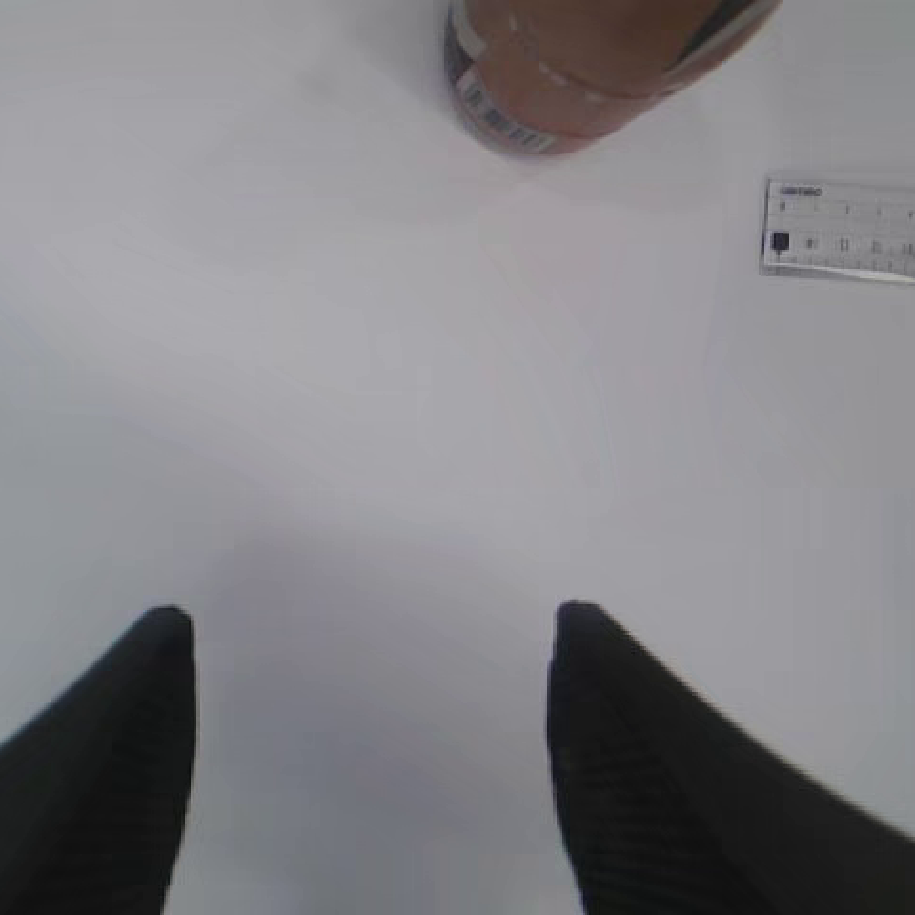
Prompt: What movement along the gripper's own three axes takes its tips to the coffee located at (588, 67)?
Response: Right: 4.5 cm, up: 7.2 cm, forward: 10.9 cm.

